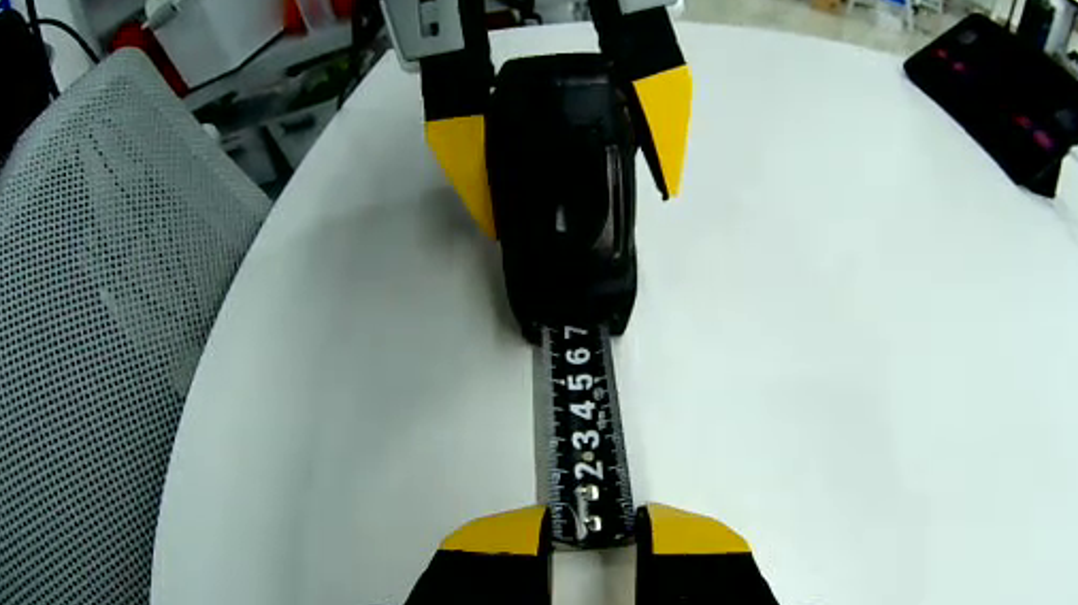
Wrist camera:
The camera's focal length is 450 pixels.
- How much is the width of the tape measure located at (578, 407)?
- Around 23 millimetres.
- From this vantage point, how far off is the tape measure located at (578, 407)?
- Around 137 millimetres.
